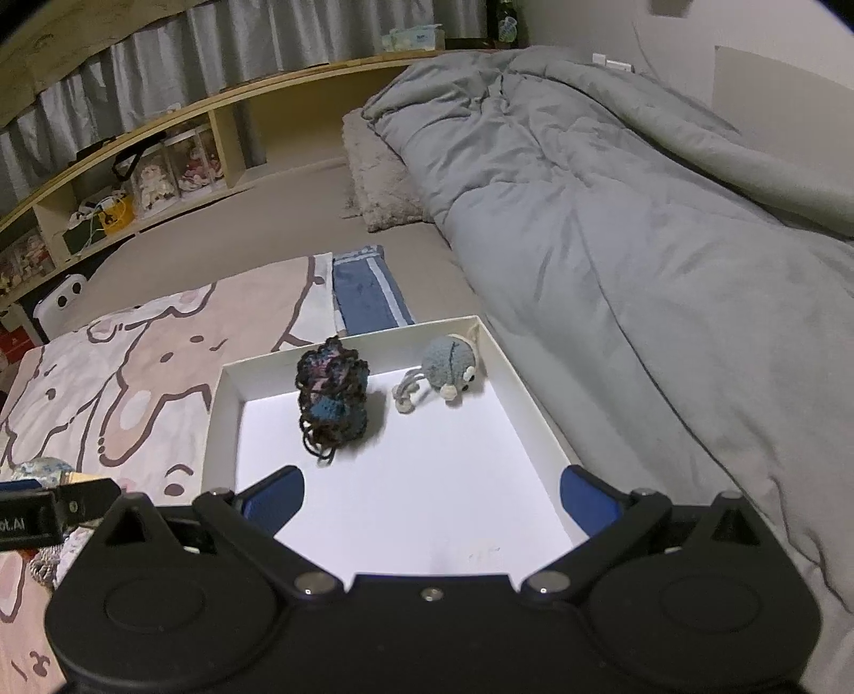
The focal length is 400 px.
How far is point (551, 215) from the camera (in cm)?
43.7
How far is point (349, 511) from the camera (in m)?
0.30
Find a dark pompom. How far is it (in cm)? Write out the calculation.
Location: (330, 372)
Edge pixels: (328, 462), (334, 337)
Size in pixels = sqrt((334 - 328)**2 + (462 - 337)**2) = 125 px
Physical size ~ 10.9 cm
Distance from the camera = focal length * physical size / size in pixels = 400 * 10.9 / 125 = 34.9 cm
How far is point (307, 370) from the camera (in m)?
0.34
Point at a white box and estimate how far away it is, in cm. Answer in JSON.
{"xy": [443, 490], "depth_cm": 31.0}
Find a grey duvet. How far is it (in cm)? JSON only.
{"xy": [677, 326], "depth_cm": 26.6}
